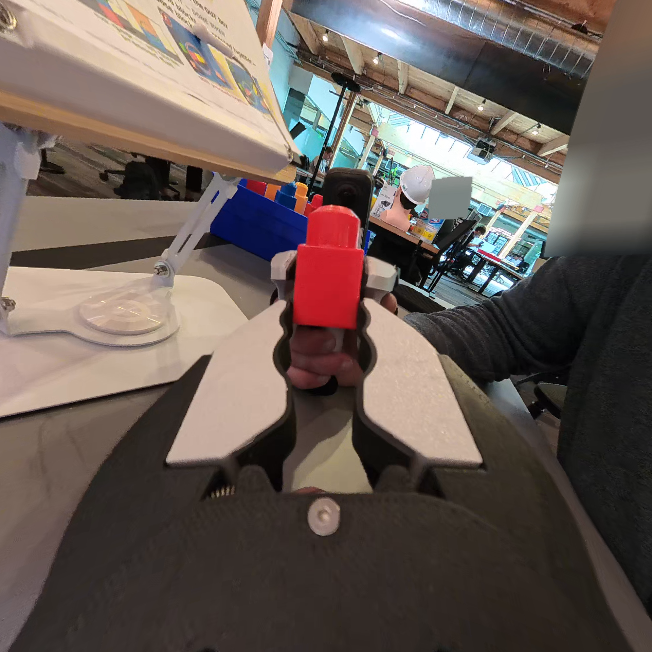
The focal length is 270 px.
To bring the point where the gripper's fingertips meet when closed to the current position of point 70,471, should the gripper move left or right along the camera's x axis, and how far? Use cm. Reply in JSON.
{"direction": "left", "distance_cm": 13.3}

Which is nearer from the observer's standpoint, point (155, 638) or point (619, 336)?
point (155, 638)

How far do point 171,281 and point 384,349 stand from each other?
28.5cm

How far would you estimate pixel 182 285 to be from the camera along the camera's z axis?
324mm

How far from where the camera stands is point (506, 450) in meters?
0.06

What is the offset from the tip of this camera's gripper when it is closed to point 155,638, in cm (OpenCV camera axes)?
(-2.3, 5.3, -10.6)

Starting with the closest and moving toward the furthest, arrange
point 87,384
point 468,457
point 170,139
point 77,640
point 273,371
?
point 77,640
point 468,457
point 273,371
point 170,139
point 87,384

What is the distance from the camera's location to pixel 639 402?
252 millimetres

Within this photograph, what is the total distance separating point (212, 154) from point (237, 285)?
215 millimetres

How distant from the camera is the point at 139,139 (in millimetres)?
135

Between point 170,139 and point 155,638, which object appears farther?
point 170,139

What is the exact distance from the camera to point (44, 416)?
15.8cm

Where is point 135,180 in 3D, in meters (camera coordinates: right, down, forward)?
(-1.431, -1.095, 2.053)

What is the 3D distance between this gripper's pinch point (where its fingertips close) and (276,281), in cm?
3.1

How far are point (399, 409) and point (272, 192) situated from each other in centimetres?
56.7

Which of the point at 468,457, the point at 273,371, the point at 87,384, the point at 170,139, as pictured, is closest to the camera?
the point at 468,457

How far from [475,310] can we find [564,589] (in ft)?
1.42

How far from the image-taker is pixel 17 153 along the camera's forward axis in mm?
117

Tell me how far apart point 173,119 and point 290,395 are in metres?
0.15

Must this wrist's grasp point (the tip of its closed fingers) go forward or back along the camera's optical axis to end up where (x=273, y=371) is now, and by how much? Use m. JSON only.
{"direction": "back", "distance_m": 0.058}

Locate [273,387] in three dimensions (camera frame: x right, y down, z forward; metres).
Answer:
(-0.015, 0.018, 0.079)

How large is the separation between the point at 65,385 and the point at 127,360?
39mm

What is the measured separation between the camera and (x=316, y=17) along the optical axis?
352.2 centimetres

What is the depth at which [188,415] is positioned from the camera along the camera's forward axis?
0.235 ft

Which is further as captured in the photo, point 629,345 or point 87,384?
point 629,345

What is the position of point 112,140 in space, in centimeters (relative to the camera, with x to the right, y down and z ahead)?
(-9.8, -8.5, 12.6)

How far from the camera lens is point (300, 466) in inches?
7.71
